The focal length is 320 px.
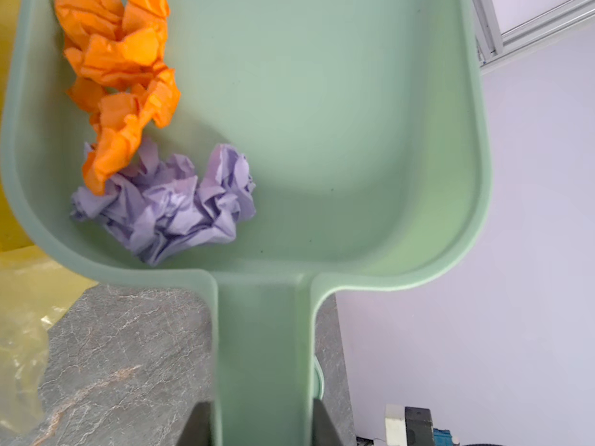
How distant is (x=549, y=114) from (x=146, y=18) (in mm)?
744

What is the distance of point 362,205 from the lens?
13.2 cm

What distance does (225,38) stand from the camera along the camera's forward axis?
0.127m

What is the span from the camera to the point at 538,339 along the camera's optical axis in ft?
2.147

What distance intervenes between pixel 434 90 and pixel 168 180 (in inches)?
4.17

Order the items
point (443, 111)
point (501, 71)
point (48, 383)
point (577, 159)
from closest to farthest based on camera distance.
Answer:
point (443, 111) < point (48, 383) < point (577, 159) < point (501, 71)

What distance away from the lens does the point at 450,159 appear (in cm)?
12.3

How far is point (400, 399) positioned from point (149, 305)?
0.627 meters

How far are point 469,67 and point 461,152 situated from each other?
2.8 centimetres

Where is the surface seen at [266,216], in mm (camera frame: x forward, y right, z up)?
(125, -13, 2)

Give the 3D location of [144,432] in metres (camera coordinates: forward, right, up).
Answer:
(0.356, -0.184, -0.235)

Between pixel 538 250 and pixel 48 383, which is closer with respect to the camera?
pixel 48 383

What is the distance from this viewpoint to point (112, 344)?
348mm

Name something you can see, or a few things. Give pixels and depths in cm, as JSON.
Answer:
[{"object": "lilac wad", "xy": [171, 204], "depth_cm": 10.3}, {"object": "mint-green dustpan", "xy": [333, 128], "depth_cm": 13.3}, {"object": "orange wad", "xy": [123, 68], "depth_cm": 11.0}]

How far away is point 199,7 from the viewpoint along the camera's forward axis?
126 millimetres

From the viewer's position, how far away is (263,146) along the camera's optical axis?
0.126m

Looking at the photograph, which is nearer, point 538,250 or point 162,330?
point 162,330

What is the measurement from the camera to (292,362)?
0.080 metres
